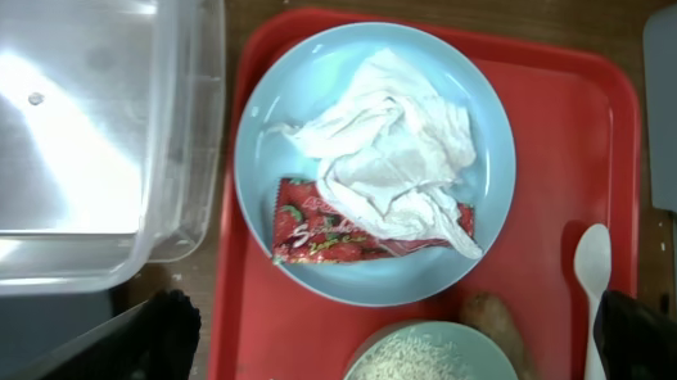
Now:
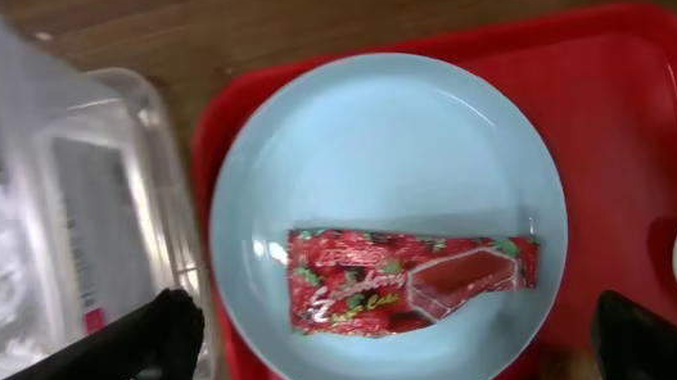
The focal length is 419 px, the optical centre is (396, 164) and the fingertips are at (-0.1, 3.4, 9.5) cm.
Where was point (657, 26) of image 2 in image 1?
[611, 81]
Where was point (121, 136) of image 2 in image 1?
[192, 21]
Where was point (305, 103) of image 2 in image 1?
[339, 48]
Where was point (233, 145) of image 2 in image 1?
[276, 62]
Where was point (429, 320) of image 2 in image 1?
[392, 254]
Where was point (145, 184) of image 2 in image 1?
[196, 68]
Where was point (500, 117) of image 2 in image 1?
[484, 109]
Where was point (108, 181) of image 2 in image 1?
[183, 50]
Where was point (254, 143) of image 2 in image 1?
[289, 69]
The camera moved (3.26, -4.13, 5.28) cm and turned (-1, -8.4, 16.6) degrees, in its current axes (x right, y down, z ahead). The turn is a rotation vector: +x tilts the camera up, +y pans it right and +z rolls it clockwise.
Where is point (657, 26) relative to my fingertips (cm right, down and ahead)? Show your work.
Same point in image 1: (611, 81)
Lens distortion: small
Without the rotation = (611, 81) rotated by (1, 8.4, -16.6) degrees = (658, -7)
Shift in y = -7 - 26 = -33 px
Pixels from centre = -7 - 164 = -171 px
Depth = (focal length * move down - pixels from centre * move ahead) / shift = (419 * (-4.13) - (-171) * 5.28) / (-33) = (-1730.47 - (-902.88)) / (-33) = -827.59 / (-33) = 25.1 cm
Right of the camera ≈ 15.8 cm
Down from the camera ≈ -8.4 cm
From the fingertips = (right, down, depth) - fingertips = (15.8, -8.4, 25.1) - (-0.1, 3.4, 9.5) = (15.9, -11.8, 15.6) cm
Would closing now pinch that exact spot? no
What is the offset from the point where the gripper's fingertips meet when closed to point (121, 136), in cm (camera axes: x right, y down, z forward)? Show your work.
Same point in image 1: (192, 21)
Lens distortion: small
Without the rotation = (192, 21) rotated by (1, 8.4, -16.6) degrees = (231, 74)
Shift in x = 231 - 121 = 110 px
Pixels from centre = 231 - 396 = -165 px
Depth = (focal length * move right - pixels from centre * move ahead) / shift = (419 * 3.26 - (-165) * 5.28) / 110 = (1365.94 - (-871.2)) / 110 = 2237.14 / 110 = 20.3 cm
Right of the camera ≈ -13.5 cm
Down from the camera ≈ -1.4 cm
From the fingertips = (right, down, depth) - fingertips = (-13.5, -1.4, 20.3) - (-0.1, 3.4, 9.5) = (-13.4, -4.8, 10.8) cm
Would closing now pinch that exact spot? no
